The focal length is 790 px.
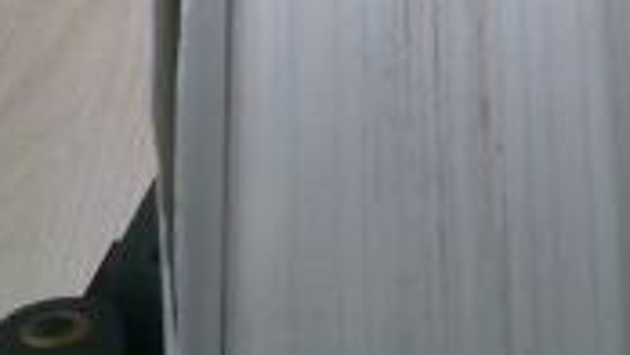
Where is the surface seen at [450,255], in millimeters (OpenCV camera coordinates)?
(11, 7, 66)

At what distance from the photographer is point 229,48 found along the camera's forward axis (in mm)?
69

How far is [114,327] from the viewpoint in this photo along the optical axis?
0.08 metres

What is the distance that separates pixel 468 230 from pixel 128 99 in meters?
0.22

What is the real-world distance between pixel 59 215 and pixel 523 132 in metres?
0.22

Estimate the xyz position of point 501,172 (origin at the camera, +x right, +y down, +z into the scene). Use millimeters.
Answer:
(16, 0, 67)

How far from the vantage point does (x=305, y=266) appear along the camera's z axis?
6.7 centimetres

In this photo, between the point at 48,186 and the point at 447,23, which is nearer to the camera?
the point at 447,23

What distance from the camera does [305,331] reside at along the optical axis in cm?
6.7

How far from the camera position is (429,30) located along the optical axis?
0.223 ft

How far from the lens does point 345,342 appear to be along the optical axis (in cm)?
6.7

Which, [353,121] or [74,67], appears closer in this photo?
[353,121]

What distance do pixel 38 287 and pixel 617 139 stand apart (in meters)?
0.23

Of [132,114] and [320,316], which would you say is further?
[132,114]

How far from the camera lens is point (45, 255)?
10.36 inches

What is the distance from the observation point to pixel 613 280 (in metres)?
0.07

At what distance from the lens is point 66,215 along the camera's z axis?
265 millimetres

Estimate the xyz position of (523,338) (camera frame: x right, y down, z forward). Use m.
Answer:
(0.017, 0.013, 0.065)

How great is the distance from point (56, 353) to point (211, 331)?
15 millimetres

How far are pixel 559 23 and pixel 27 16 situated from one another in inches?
9.66
